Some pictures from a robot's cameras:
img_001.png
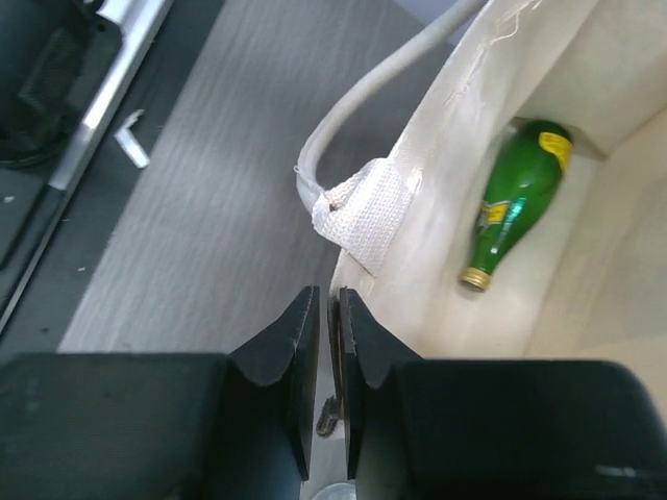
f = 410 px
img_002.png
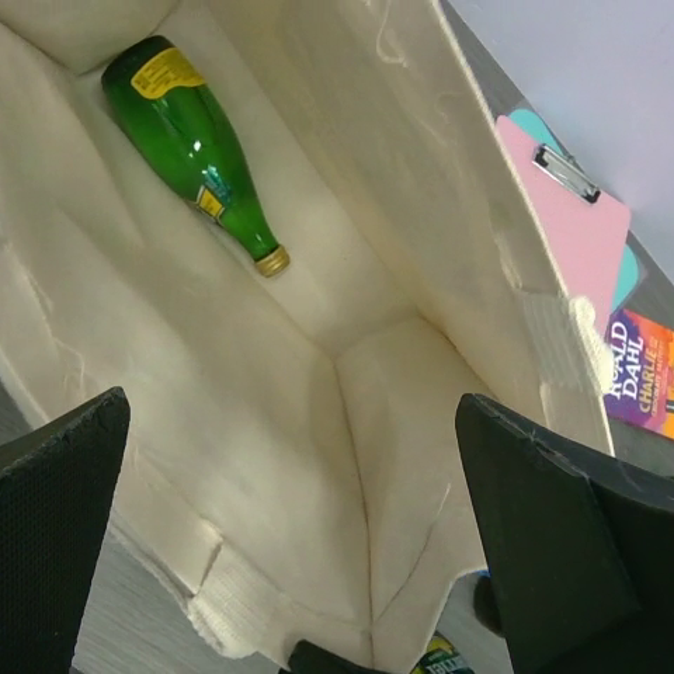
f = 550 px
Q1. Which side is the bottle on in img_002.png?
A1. left

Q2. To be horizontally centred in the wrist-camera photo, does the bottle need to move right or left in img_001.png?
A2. left

